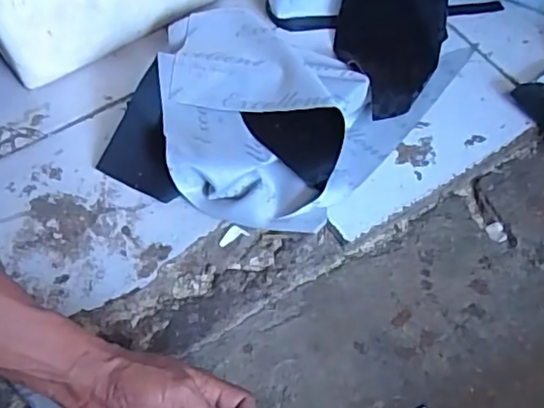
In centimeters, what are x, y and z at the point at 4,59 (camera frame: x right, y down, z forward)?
(-31.0, -16.7, 70.6)

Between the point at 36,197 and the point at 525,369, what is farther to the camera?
the point at 36,197

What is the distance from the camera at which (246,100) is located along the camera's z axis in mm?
634

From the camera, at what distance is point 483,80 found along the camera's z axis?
0.709 meters

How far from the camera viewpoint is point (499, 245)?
61.5cm

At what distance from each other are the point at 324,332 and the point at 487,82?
361 millimetres

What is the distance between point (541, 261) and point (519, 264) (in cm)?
2.4

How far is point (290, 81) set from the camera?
25.07 inches

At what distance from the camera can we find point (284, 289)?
0.591 meters

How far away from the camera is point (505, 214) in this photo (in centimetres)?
64.0

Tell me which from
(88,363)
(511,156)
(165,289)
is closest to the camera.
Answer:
(88,363)

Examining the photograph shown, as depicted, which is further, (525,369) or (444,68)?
(444,68)

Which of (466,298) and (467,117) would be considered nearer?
(466,298)

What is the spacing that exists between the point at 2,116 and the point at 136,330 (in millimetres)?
301

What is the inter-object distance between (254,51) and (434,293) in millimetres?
320

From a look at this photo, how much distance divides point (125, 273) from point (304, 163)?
211mm

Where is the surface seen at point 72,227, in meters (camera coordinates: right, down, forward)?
(-0.201, 0.024, 0.610)

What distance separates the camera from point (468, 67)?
2.368 ft

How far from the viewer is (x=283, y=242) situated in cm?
61.5

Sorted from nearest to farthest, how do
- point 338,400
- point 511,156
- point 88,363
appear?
point 88,363 → point 338,400 → point 511,156

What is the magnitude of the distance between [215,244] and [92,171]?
0.156 metres

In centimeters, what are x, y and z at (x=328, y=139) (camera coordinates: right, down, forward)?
(5.8, -6.5, 61.4)

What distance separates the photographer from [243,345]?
0.561 meters
